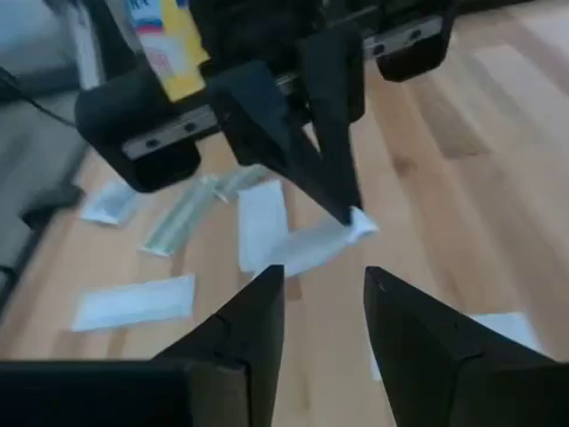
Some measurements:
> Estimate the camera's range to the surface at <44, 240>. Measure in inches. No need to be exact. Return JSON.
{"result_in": 14}
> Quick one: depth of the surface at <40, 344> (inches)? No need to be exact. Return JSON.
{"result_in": 11}
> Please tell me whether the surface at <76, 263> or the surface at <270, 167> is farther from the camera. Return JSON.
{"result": "surface at <76, 263>"}
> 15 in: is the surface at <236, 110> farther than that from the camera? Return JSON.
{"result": false}
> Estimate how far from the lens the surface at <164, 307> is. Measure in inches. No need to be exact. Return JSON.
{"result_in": 11}
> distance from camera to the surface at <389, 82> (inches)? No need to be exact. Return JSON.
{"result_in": 17}
